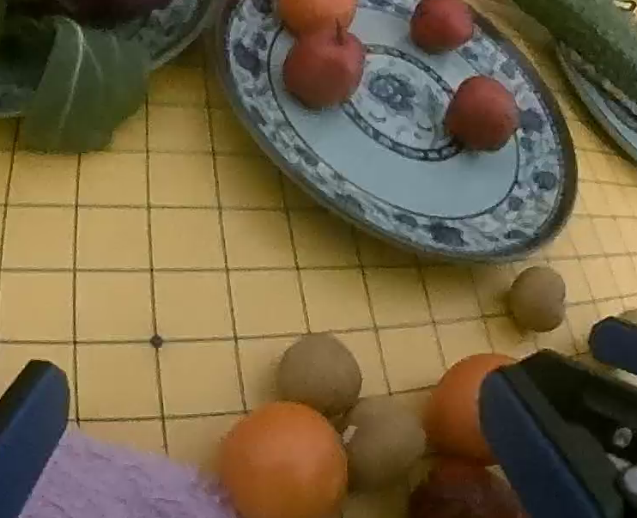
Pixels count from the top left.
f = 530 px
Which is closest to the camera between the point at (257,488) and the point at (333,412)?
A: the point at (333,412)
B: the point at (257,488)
B

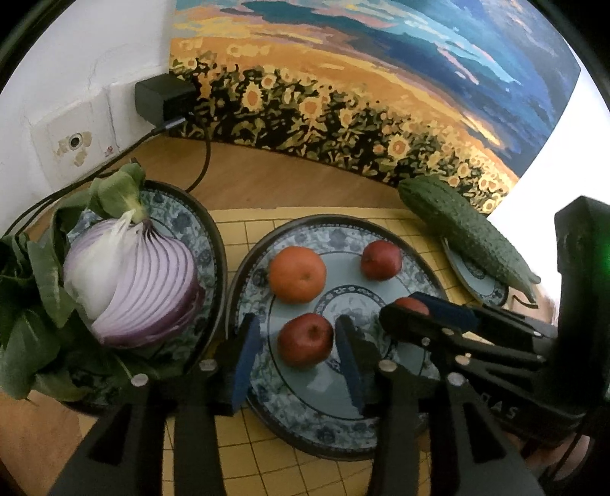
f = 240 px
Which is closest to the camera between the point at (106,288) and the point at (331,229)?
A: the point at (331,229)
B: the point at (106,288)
B

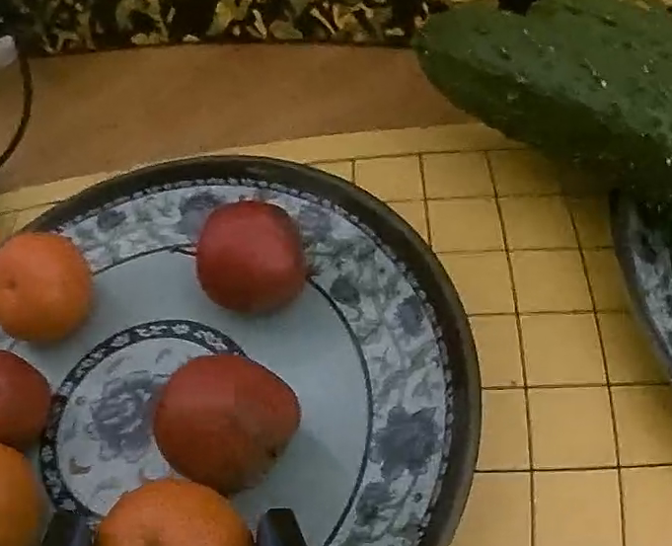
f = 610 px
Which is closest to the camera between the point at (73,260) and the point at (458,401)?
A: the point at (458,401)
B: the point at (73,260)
A

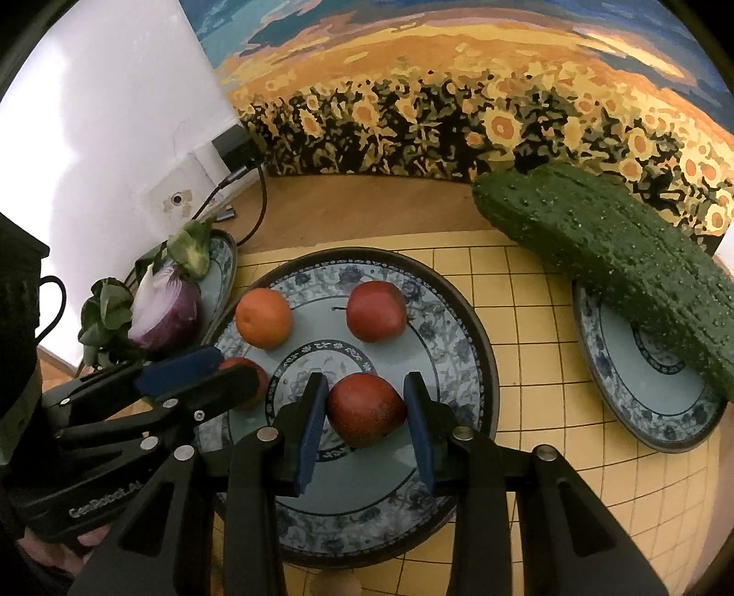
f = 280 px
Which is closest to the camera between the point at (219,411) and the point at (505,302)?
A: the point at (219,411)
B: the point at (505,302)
A

